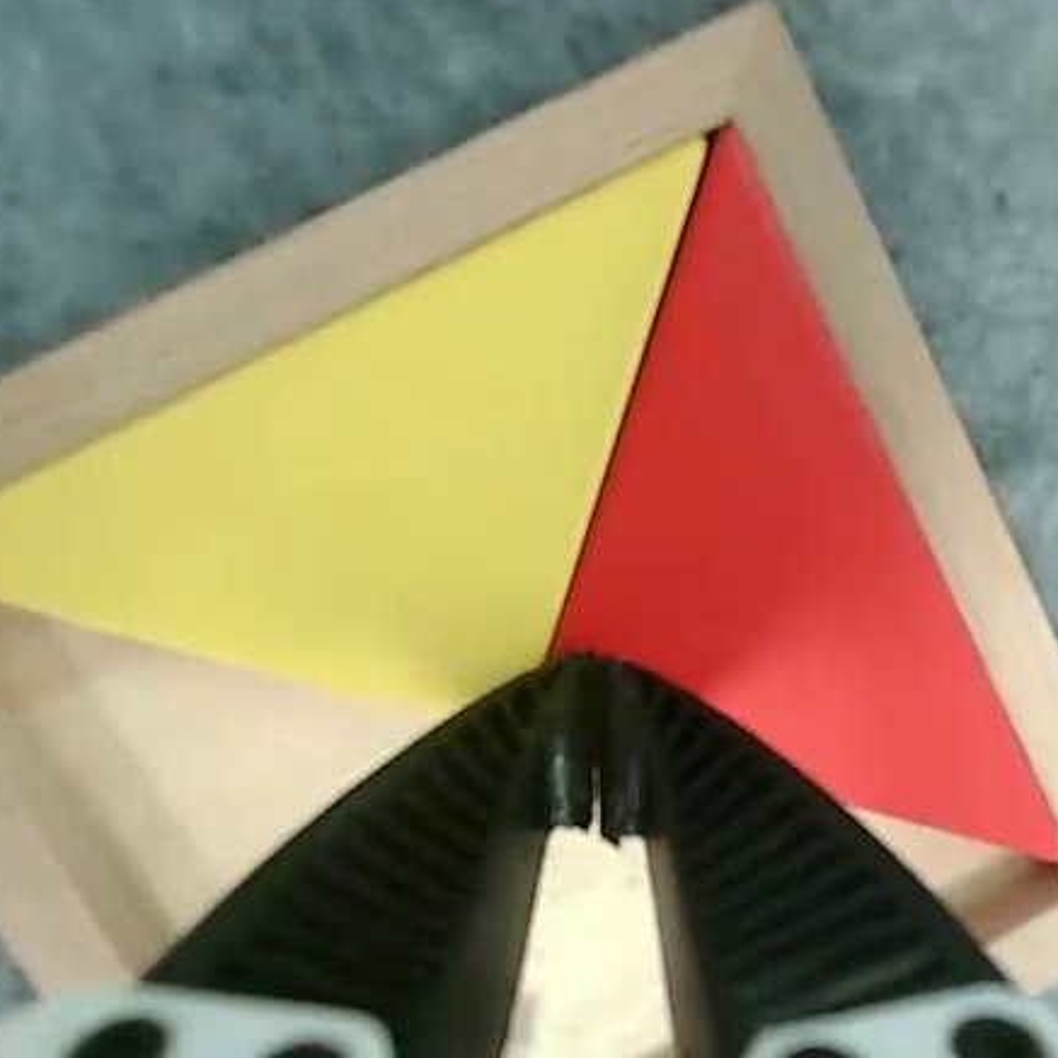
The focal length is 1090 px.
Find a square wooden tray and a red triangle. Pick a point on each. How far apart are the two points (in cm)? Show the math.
Square wooden tray: at (884, 420), depth ≈ 12.3 cm
Red triangle: at (800, 550), depth ≈ 12.3 cm
Offset across the image ≈ 1.8 cm
Depth offset = 12.3 − 12.3 = 0.0 cm
Total distance = √(offset across the image² + depth offset²) = √(1.8² + 0.0²) = 1.8 cm
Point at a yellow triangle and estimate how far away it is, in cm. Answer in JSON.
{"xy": [354, 490], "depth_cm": 11.6}
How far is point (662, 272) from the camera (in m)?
0.118
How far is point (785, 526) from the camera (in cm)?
12.2
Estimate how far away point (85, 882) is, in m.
0.122
